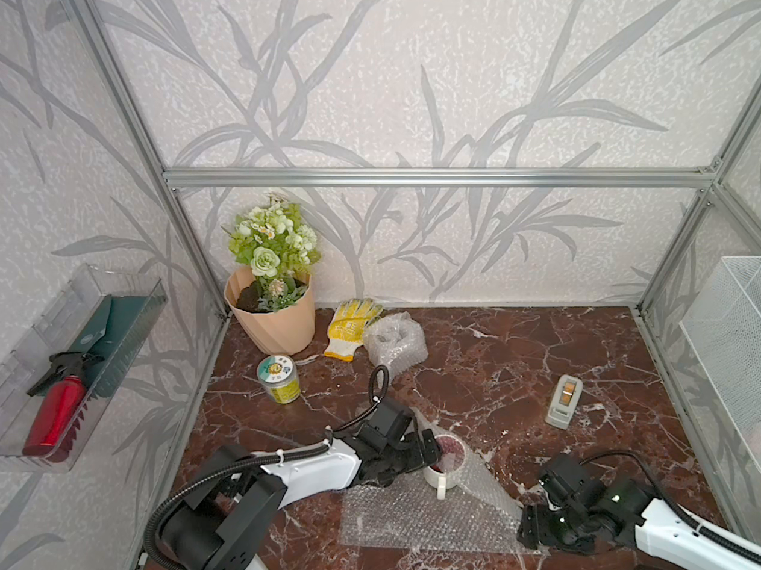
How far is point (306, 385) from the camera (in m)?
1.07
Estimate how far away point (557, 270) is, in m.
1.20
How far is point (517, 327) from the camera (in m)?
1.19
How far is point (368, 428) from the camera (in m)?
0.73
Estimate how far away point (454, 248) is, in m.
1.13
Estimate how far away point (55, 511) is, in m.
0.71
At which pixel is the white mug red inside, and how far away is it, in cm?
(443, 473), 83.4 cm
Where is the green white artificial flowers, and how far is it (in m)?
(270, 238), 0.951 m
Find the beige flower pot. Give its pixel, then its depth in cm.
(285, 331), 101.7 cm
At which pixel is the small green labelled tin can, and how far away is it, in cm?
(279, 377), 97.8 cm
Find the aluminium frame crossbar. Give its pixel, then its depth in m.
(173, 176), 0.943 m
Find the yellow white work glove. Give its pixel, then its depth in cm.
(350, 318), 119.6 cm
